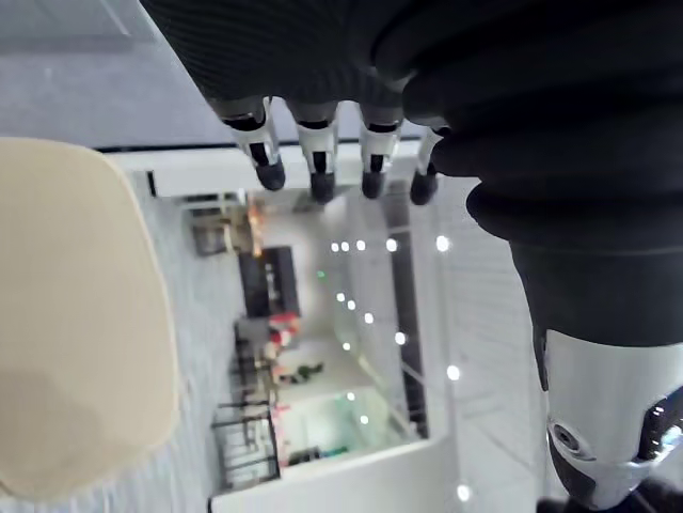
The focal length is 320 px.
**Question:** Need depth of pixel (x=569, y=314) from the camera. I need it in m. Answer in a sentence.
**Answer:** The estimated depth of pixel (x=569, y=314) from the camera is 0.060 m.

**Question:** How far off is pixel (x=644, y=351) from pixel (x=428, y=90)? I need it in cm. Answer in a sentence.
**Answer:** The real-world distance between pixel (x=428, y=90) and pixel (x=644, y=351) is approximately 5.9 cm.

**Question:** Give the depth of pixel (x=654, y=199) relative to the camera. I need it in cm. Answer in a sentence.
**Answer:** The estimated depth of pixel (x=654, y=199) from the camera is 4.4 cm.

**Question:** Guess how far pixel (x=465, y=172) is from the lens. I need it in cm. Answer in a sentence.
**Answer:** Seen from the camera, pixel (x=465, y=172) lies at a depth of 6.3 cm.

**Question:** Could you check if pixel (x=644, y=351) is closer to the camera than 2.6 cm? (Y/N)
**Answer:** N

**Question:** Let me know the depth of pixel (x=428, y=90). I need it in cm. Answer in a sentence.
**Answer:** Pixel (x=428, y=90) appears at a camera distance of 5.7 cm.

